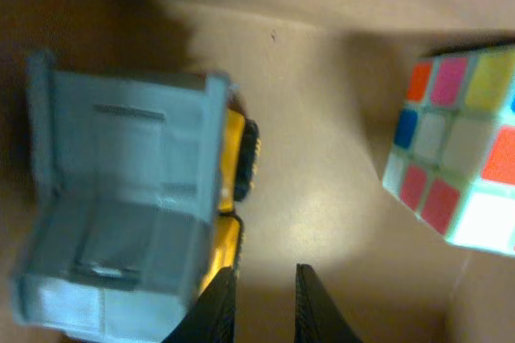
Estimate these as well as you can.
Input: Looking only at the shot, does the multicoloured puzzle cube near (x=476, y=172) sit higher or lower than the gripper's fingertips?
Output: The multicoloured puzzle cube near (x=476, y=172) is higher in the shot.
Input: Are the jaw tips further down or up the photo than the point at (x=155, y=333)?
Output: The jaw tips are further up in the photo.
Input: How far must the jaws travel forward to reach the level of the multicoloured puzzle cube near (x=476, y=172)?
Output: 0.006 metres in the pointing direction.
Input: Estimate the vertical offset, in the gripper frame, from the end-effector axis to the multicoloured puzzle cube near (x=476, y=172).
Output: Move 0.035 metres up.
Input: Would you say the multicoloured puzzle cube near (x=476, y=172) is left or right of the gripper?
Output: Right.
